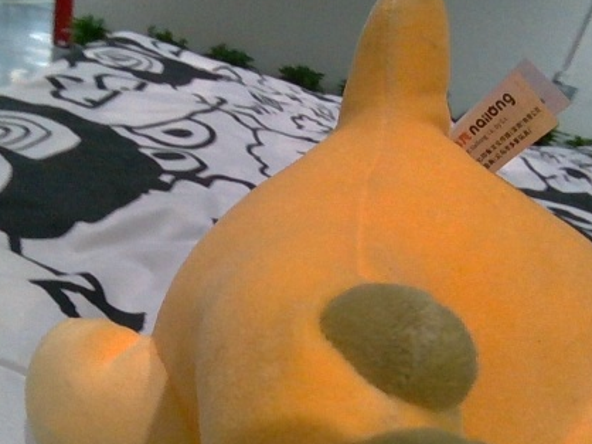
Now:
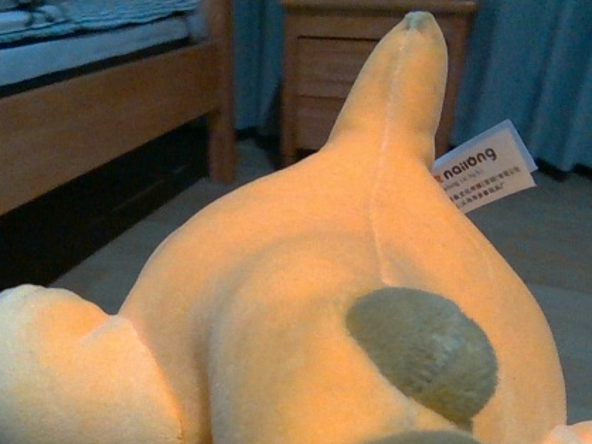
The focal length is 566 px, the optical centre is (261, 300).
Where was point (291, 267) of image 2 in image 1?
moved
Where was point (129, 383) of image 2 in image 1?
moved
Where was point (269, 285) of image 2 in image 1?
moved
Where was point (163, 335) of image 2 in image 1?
moved
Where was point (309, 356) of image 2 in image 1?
moved
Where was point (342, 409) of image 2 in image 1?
moved
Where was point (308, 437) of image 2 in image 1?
moved
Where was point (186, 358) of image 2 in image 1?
moved
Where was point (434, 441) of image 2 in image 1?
on the gripper
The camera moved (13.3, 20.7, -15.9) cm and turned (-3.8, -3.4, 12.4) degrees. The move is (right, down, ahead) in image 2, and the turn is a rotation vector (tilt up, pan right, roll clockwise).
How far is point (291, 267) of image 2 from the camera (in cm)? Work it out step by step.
In image 1: it moved, so can't triangulate
Depth by eye ≈ 9.2 cm
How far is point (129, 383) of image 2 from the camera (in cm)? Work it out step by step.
In image 1: it moved, so can't triangulate
Depth by eye ≈ 11.9 cm
